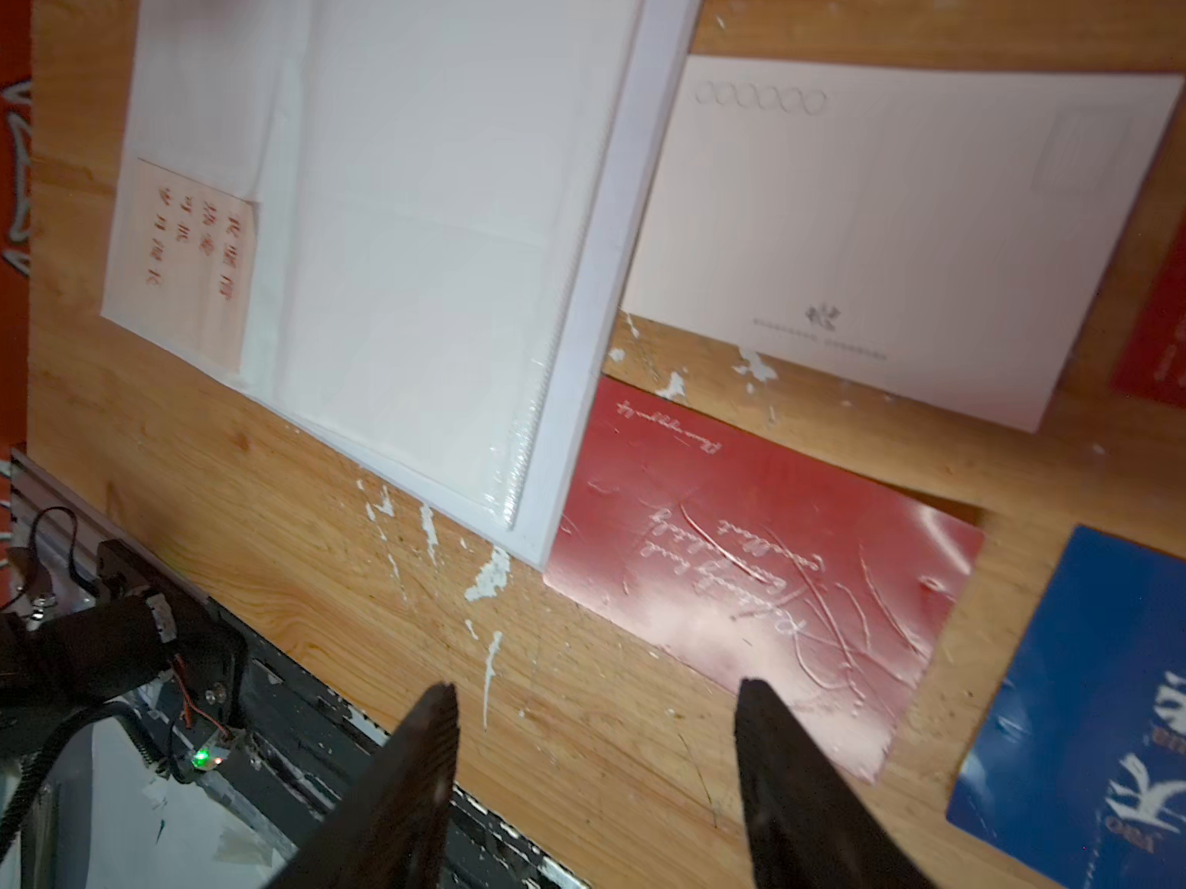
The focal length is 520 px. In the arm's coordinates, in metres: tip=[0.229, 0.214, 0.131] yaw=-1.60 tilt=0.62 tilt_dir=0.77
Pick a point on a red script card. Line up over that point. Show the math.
Red script card: pixel (762, 566)
Where the gripper would land: (740, 547)
Error right in the image ≈ 0.009 m
Error up in the image ≈ -0.006 m
Image right, in the arm's axes = (cos(yaw), sin(yaw)) = (cos(-1.60), sin(-1.60)) = (-0.029, -1.000)
Image up, in the arm's axes = (-sin(yaw), cos(yaw)) = (1.000, -0.029)
Move = error right * image right + error up * image up = 0.009 * (-0.029, -1.000) + (-0.006) * (1.000, -0.029) = (-0.006, -0.009) m
Target = tip + move = (0.229, 0.214) + (-0.006, -0.009) = (0.223, 0.205) m
Length of the move = sqrt((-0.006)^2 + (-0.009)^2) = 0.011 m
Lined up to begin with (within 0.02 m)? 0.011 < 0.02, so yes
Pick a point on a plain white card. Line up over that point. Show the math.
Plain white card: pixel (899, 233)
Where the gripper would land: (740, 547)
Error right in the image ≈ 0.050 m
Error up in the image ≈ 0.106 m
Image right, in the arm's axes = (cos(yaw), sin(yaw)) = (cos(-1.60), sin(-1.60)) = (-0.029, -1.000)
Image up, in the arm's axes = (-sin(yaw), cos(yaw)) = (1.000, -0.029)
Move = error right * image right + error up * image up = 0.050 * (-0.029, -1.000) + 0.106 * (1.000, -0.029) = (0.105, -0.053) m
Target = tip + move = (0.229, 0.214) + (0.105, -0.053) = (0.334, 0.161) m
Length of the move = sqrt(0.105^2 + (-0.053)^2) = 0.118 m
Lined up to begin with (within 0.02 m)? 0.118 >= 0.02, so no
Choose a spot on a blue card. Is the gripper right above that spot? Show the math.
Blue card: pixel (1168, 710)
Where the gripper would land: (740, 547)
Error right in the image ≈ 0.121 m
Error up in the image ≈ -0.028 m
Image right, in the arm's axes = (cos(yaw), sin(yaw)) = (cos(-1.60), sin(-1.60)) = (-0.029, -1.000)
Image up, in the arm's axes = (-sin(yaw), cos(yaw)) = (1.000, -0.029)
Move = error right * image right + error up * image up = 0.121 * (-0.029, -1.000) + (-0.028) * (1.000, -0.029) = (-0.032, -0.120) m
Target = tip + move = (0.229, 0.214) + (-0.032, -0.120) = (0.197, 0.094) m
Length of the move = sqrt((-0.032)^2 + (-0.120)^2) = 0.124 m
Lined up (within 0.02 m)? 0.124 >= 0.02, so no
